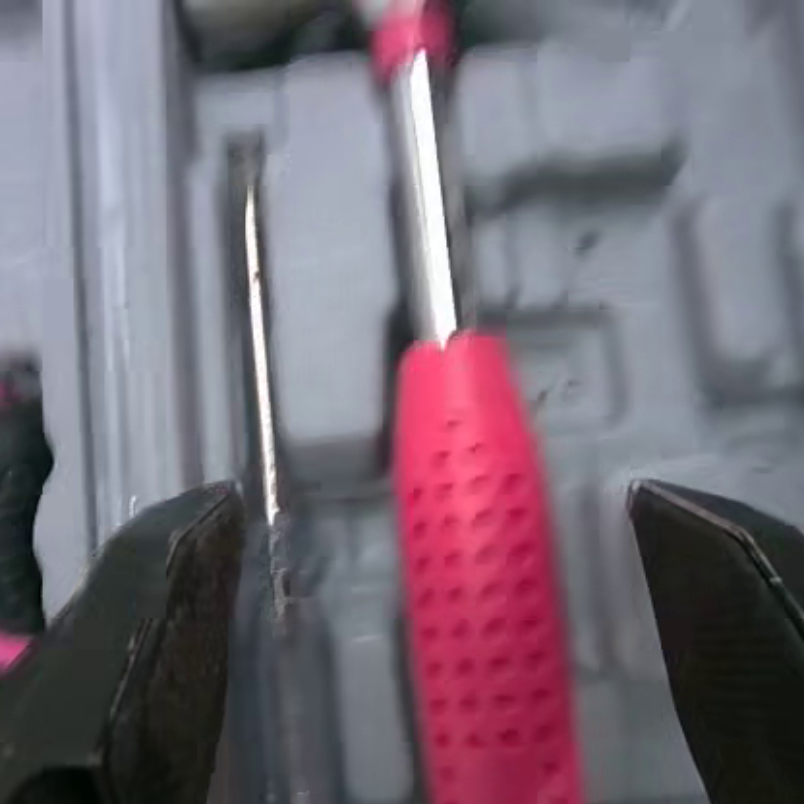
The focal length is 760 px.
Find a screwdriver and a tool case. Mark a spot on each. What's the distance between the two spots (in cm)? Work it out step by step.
Screwdriver: pixel (488, 652), depth ≈ 8.9 cm
Tool case: pixel (704, 265), depth ≈ 11.7 cm
Offset in the image plane ≈ 6.4 cm
Depth offset = 11.7 - 8.9 = 2.8 cm
Total distance = sqrt(offset in the image plane^2 + depth offset^2) = sqrt(6.4^2 + 2.8^2) = 7.0 cm
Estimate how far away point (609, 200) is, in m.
0.12
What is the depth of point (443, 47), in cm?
11.1
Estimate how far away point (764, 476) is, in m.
0.11
